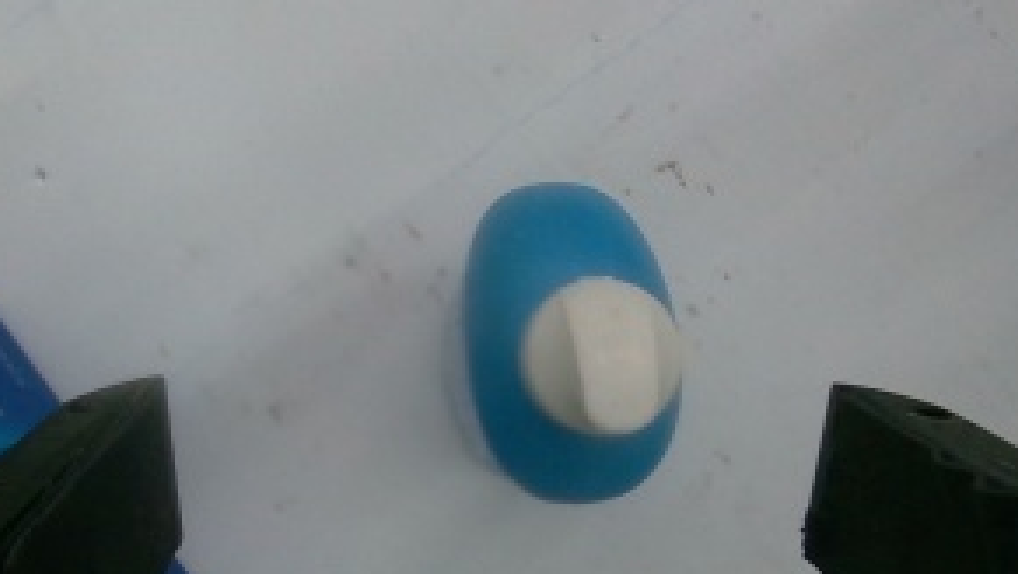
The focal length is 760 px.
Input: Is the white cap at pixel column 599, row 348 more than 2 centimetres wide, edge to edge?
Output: yes
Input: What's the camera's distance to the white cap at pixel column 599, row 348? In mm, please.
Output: Somewhere near 149 millimetres.
